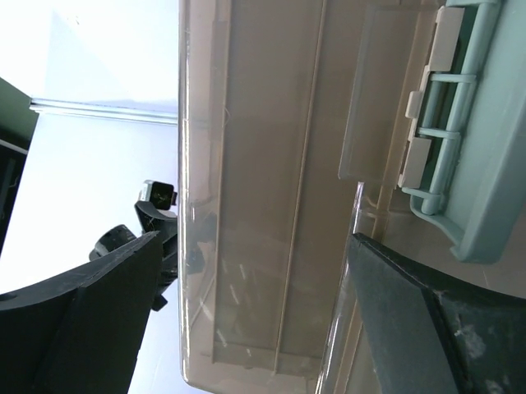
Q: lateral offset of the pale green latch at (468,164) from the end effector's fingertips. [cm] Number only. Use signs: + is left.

-7.2

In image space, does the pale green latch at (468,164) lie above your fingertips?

yes

